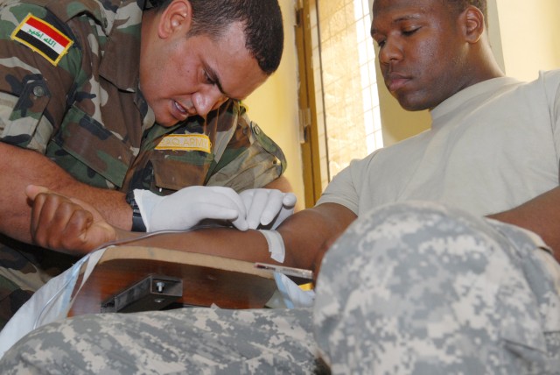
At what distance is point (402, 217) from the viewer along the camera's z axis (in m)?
0.56

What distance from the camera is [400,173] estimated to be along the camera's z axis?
1551 mm

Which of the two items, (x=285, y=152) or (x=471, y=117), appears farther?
(x=285, y=152)

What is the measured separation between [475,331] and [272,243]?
3.17 ft

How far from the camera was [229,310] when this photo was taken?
0.96m

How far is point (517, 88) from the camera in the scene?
1481 mm

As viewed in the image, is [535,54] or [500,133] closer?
[500,133]

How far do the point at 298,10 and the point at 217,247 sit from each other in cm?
232

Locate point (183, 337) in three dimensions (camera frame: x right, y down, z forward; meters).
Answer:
(-0.11, 0.18, 0.90)

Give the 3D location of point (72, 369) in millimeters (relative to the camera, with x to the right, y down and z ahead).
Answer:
(-222, 194, 812)

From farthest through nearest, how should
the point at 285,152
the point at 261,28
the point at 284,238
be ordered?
1. the point at 285,152
2. the point at 261,28
3. the point at 284,238

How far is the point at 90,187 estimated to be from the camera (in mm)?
1638

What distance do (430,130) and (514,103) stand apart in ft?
0.78

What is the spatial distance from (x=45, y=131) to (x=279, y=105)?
1.86 metres

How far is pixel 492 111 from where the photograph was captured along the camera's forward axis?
145 cm

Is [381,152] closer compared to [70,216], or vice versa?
[70,216]

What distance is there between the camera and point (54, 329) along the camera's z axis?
841 mm

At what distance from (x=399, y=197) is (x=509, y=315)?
0.94 metres

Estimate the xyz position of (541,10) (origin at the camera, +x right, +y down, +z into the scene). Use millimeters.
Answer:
(777, -525, 2266)

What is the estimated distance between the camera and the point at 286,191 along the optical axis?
2.07 m

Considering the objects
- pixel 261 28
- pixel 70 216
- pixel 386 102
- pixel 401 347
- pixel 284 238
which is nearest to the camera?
pixel 401 347

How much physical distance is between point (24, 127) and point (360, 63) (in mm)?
1851

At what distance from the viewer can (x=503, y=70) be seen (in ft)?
6.62
